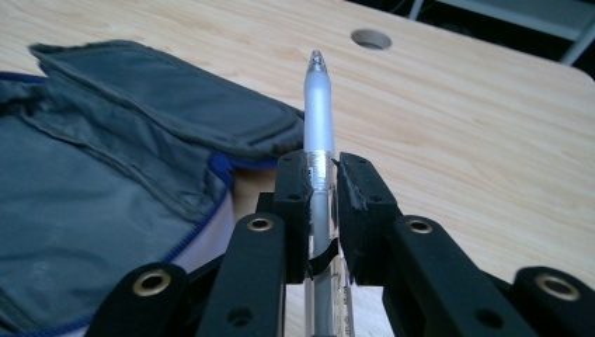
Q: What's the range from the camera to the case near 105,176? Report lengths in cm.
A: 19.9 cm.
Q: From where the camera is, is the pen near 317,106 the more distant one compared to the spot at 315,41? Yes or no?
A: No.
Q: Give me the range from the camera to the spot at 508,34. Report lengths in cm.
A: 148.0 cm.
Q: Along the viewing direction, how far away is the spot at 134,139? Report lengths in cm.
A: 20.3 cm.
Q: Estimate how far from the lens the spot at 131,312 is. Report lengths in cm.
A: 5.0 cm.
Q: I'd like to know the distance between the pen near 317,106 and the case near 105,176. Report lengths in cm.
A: 15.9 cm.
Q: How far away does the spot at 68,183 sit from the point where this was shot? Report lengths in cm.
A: 19.4 cm.
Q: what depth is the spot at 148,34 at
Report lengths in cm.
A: 32.7 cm.
